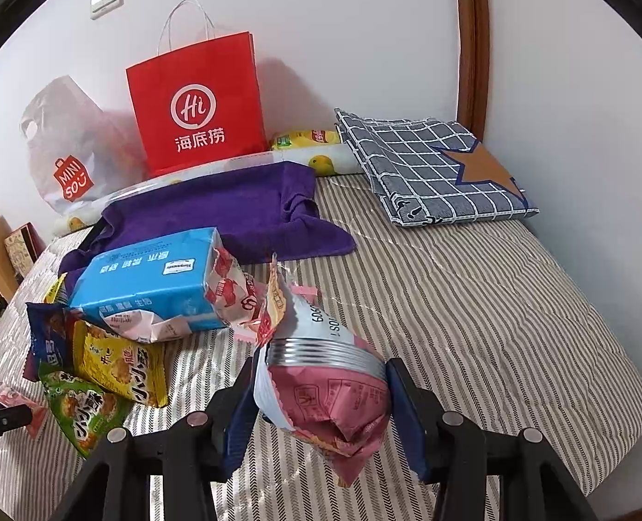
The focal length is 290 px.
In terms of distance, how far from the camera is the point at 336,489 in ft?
0.418

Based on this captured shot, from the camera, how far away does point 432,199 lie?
13.47 inches

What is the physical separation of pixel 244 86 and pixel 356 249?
338 millimetres

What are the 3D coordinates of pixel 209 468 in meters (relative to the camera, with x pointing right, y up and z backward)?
(-0.029, -0.053, -0.055)

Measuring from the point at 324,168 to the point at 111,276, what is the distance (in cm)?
35.9

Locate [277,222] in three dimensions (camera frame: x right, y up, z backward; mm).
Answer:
(-53, 47, -345)

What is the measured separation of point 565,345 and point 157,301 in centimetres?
36.6

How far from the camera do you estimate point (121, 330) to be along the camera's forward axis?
0.168 m

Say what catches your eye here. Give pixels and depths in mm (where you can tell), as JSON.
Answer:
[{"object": "green bag", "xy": [79, 405]}, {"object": "blue pack", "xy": [144, 285], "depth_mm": 194}, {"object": "yellow bag", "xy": [121, 364], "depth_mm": 158}, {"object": "white plastic bag", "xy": [65, 146]}, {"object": "purple towel", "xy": [218, 211], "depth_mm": 393}, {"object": "checked cushion", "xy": [426, 169], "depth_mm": 403}]

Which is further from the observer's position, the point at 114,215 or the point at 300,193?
the point at 114,215

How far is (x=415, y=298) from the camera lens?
0.819ft

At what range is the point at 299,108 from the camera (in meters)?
0.552

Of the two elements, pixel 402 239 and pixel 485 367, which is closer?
pixel 485 367

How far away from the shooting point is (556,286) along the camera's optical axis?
0.821 ft

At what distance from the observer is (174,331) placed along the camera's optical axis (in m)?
0.189

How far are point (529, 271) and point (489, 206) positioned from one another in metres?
0.110

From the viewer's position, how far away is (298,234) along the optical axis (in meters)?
0.288
